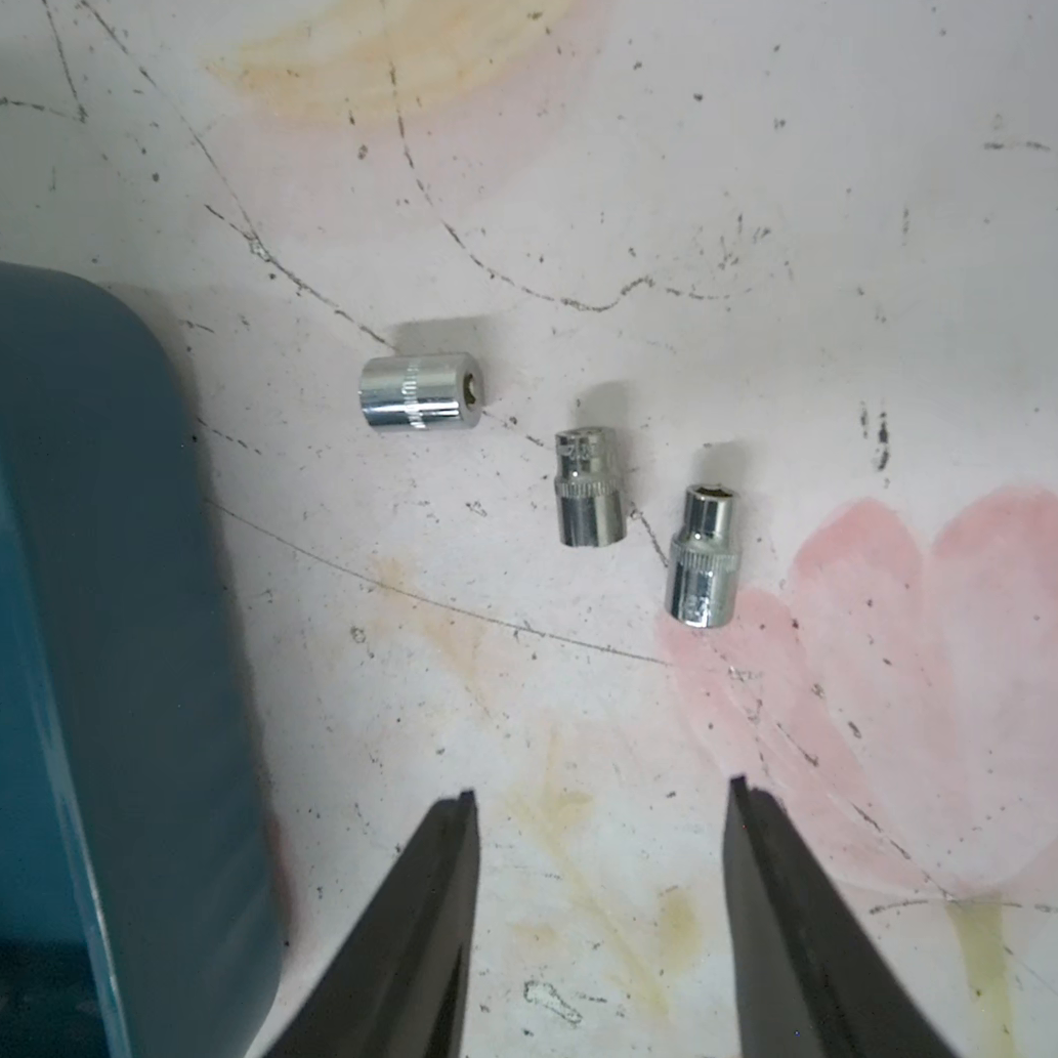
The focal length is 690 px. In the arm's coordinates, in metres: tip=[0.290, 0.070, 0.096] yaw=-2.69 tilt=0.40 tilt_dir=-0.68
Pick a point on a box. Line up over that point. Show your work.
Box: pixel (79, 533)
Spot straight below the gripper: (656, 615)
Error right in the image ≈ -0.117 m
Error up in the image ≈ 0.028 m
Image right, in the arm's axes = (cos(yaw), sin(yaw)) = (cos(-2.69), sin(-2.69)) = (-0.900, -0.436)
Image up, in the arm's axes = (-sin(yaw), cos(yaw)) = (0.436, -0.900)
Move = error right × image right + error up × image up = -0.117 × (-0.900, -0.436) + 0.028 × (0.436, -0.900) = (0.118, 0.026) m
Goal = tip + move = (0.290, 0.070) + (0.118, 0.026) = (0.408, 0.096) m
Length of the move = √(0.118² + 0.026²) = 0.121 m
Already lined up (within 0.02 m)? 0.121 ≥ 0.02, so no
